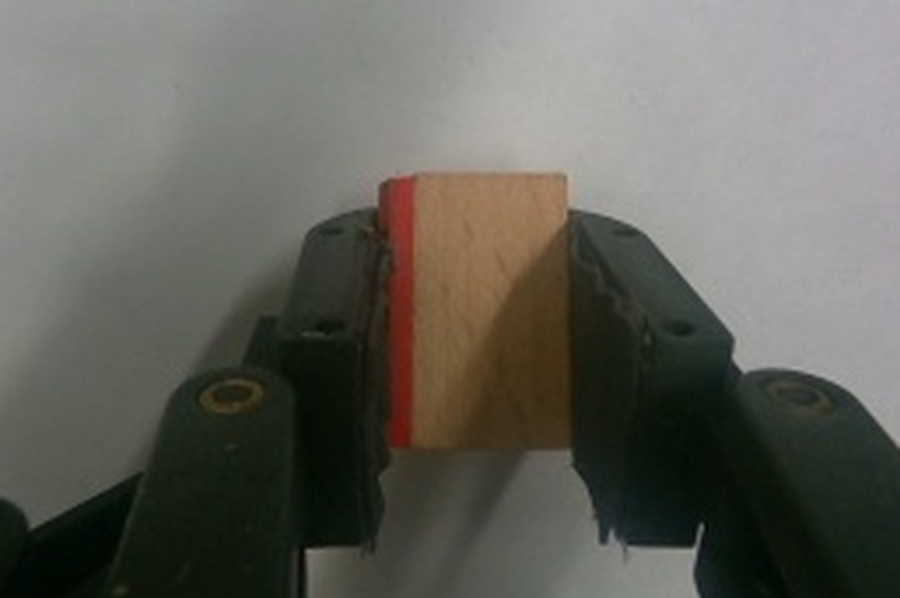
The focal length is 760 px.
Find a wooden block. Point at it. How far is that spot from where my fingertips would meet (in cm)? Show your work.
Where the fingertips would meet: pixel (464, 302), depth: about 11.4 cm
Wooden block: pixel (481, 312), depth: about 8.7 cm
Forward = object depth - fingertip depth = 8.7 - 11.4 = -2.7 cm
Right of the fingertips: about 0.0 cm
Down from the fingertips: about -0.1 cm
Distance = sqrt(forward^2 + right^2 + down^2) = sqrt((-2.7)^2 + 0.0^2 + (-0.1)^2) = 2.7 cm
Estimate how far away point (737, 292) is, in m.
0.117
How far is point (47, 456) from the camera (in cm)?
11.1
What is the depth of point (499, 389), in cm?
8.6
